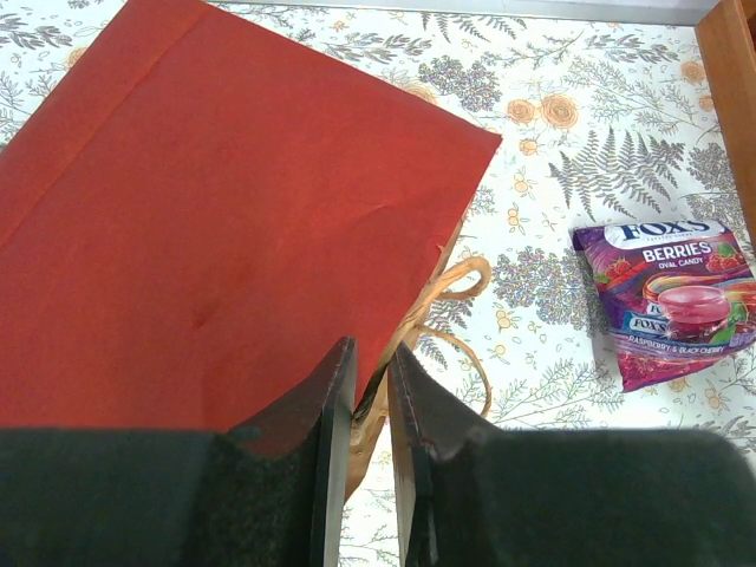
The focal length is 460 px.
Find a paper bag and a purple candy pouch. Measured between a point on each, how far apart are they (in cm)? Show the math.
Paper bag: pixel (227, 201), depth ~ 23.3 cm
Purple candy pouch: pixel (676, 284), depth ~ 37.3 cm
Offset in the image plane ~ 32.3 cm
Depth offset = 37.3 - 23.3 = 14.0 cm
Straight-line distance = sqrt(offset in the image plane**2 + depth offset**2) = sqrt(32.3**2 + 14.0**2) = 35.2 cm
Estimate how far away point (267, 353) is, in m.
0.198
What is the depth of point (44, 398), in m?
0.202
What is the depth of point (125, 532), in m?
0.030
